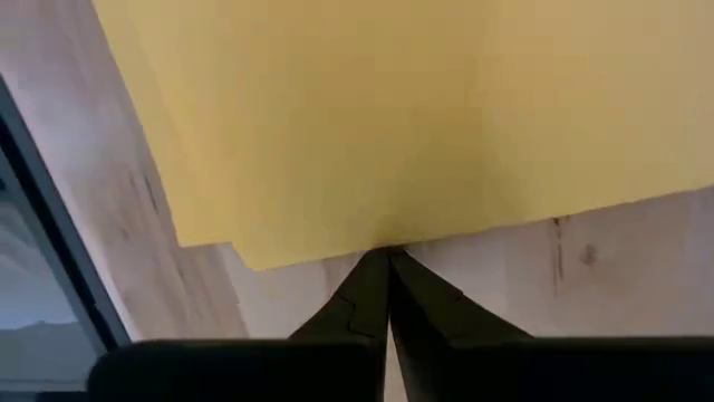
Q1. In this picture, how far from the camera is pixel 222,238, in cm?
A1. 10.7 cm

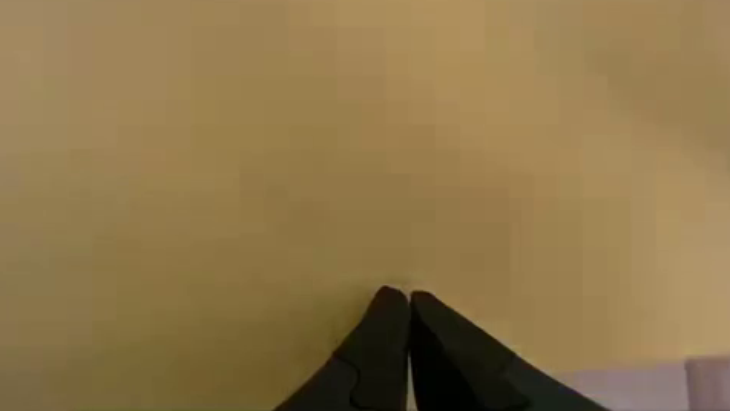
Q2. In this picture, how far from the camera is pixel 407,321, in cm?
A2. 8.8 cm

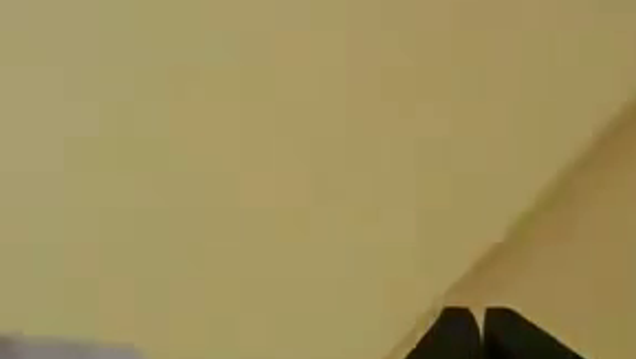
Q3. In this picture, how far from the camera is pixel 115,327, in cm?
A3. 25.0 cm

